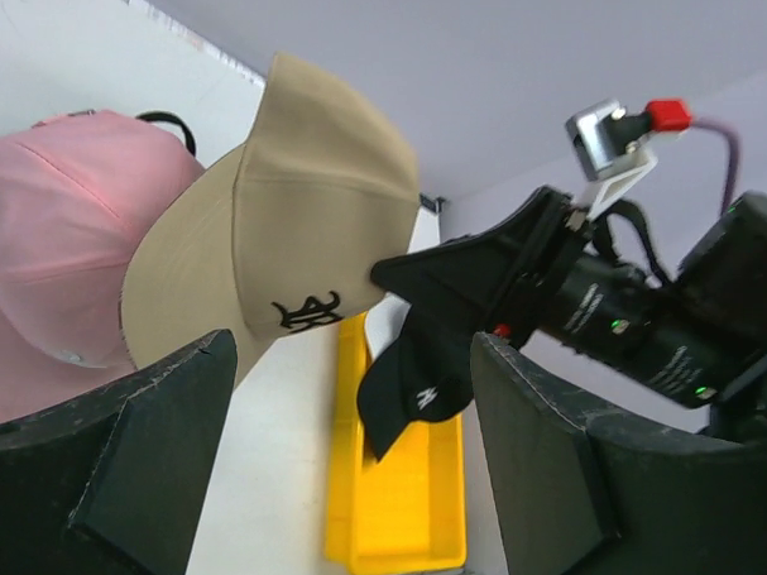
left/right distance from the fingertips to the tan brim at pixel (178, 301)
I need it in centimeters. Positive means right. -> -10.4
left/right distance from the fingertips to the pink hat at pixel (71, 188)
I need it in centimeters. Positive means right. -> -17.4
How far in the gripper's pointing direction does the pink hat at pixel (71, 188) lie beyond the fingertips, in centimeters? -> 14.8
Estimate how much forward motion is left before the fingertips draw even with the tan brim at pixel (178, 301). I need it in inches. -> 3.5
